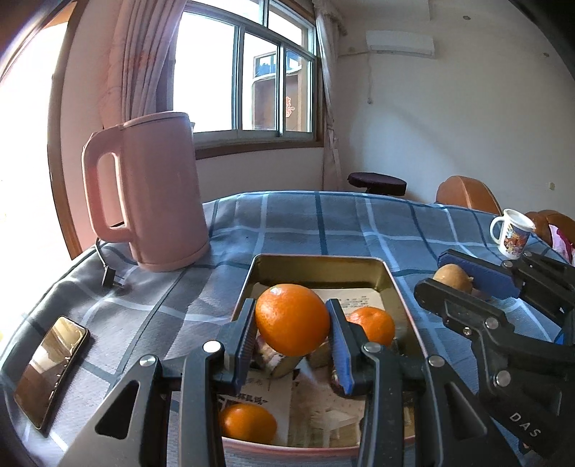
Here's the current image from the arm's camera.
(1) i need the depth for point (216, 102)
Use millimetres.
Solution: 1122 millimetres
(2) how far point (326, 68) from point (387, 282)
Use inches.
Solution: 95.5 inches
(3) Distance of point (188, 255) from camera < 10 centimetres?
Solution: no
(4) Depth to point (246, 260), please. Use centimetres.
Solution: 31.4 centimetres
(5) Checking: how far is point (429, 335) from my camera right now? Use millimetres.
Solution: 186 millimetres
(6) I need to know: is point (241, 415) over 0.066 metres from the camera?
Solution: yes
